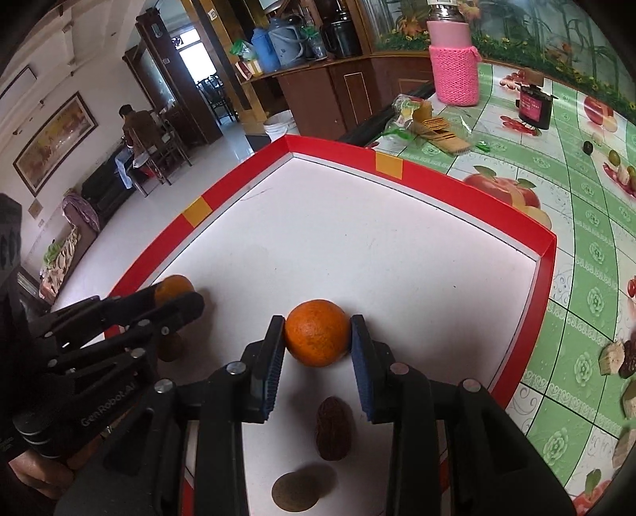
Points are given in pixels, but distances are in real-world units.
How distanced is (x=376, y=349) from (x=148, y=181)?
13.227 ft

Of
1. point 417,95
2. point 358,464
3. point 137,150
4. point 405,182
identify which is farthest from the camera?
point 137,150

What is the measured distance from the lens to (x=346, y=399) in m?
0.107

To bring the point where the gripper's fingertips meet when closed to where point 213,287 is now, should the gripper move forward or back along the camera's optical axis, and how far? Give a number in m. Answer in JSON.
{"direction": "forward", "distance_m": 0.042}

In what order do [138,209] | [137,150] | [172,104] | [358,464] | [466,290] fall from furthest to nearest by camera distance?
[172,104] > [138,209] > [137,150] > [466,290] > [358,464]

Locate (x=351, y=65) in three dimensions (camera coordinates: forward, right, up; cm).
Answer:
(96.7, 18.7, 103.1)

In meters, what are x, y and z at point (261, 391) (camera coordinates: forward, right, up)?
(0.071, -0.018, -0.043)

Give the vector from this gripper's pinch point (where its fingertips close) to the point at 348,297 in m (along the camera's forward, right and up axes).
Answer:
(0.010, 0.018, 0.016)

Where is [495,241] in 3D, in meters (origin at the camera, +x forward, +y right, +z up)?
(0.131, 0.120, 0.013)

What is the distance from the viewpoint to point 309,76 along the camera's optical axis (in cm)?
107.9

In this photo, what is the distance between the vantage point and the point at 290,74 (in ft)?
3.709

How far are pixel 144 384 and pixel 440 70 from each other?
1.492ft

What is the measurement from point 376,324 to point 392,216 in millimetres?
80

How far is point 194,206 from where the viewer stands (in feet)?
0.658

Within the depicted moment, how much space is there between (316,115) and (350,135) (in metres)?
1.281

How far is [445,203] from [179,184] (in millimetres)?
2874

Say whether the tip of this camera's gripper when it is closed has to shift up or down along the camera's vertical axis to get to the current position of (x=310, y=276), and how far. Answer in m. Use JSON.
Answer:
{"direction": "up", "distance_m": 0.027}

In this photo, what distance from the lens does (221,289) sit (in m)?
0.169

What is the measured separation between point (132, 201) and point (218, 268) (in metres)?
3.815

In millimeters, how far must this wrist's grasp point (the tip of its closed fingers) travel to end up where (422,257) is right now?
77

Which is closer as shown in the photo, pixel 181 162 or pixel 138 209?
pixel 138 209

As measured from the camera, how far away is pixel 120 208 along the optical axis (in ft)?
9.585

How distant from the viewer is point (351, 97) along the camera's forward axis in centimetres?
112.9

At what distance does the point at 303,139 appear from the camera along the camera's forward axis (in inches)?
8.59

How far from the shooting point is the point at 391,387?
0.071 m

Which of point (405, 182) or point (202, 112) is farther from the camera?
point (202, 112)

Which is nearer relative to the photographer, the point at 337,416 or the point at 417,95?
the point at 337,416
